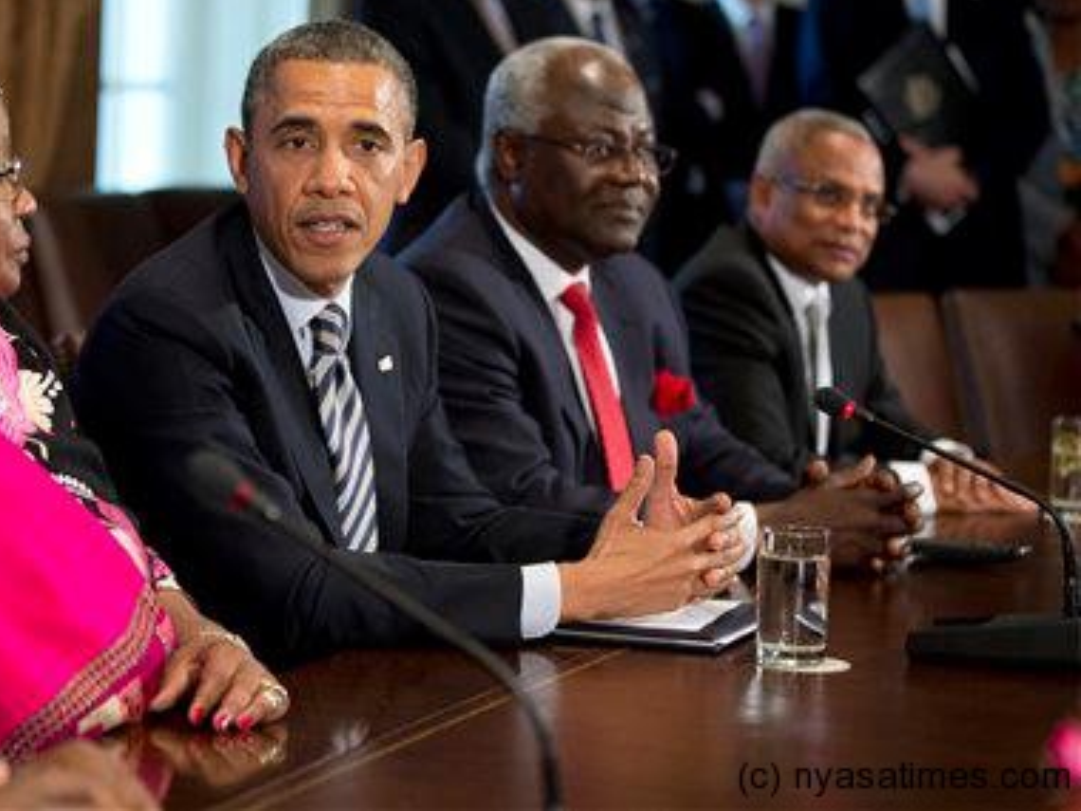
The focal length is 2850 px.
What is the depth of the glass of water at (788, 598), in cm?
298.6
